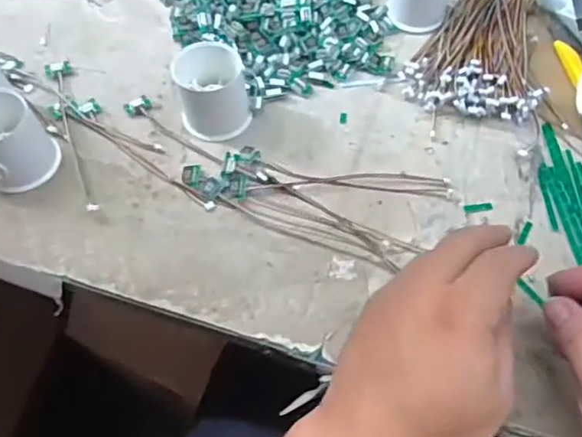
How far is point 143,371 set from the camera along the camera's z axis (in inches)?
33.79

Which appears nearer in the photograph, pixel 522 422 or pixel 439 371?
pixel 439 371

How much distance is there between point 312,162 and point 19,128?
0.675 ft

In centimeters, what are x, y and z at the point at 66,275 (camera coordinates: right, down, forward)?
(-14.8, 3.8, 40.1)

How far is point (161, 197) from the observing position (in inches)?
16.97

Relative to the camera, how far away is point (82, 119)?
0.466 meters

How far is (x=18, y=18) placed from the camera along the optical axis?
536 millimetres

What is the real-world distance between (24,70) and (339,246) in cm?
30.5

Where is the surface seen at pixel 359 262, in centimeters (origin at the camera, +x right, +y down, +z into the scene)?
(4.9, 3.0, 39.4)

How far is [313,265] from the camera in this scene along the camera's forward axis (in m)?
0.395

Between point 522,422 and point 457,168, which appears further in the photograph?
point 457,168

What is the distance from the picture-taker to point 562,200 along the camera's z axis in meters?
0.407

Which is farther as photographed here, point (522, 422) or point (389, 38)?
point (389, 38)

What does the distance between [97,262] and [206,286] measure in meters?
0.077

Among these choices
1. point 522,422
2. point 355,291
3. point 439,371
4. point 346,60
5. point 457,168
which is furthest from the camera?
point 346,60

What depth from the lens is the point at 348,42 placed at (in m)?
0.495

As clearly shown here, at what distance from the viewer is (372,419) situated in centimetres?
26.8

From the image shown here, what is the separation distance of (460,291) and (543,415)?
0.125 meters

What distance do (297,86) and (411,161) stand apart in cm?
11.6

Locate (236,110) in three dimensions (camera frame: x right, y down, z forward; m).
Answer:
(-0.041, -0.084, 0.451)

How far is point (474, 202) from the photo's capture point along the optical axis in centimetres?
41.2

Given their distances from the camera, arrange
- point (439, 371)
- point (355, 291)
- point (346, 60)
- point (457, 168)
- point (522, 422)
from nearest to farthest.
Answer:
point (439, 371), point (522, 422), point (355, 291), point (457, 168), point (346, 60)

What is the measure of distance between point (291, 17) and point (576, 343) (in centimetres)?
35.5
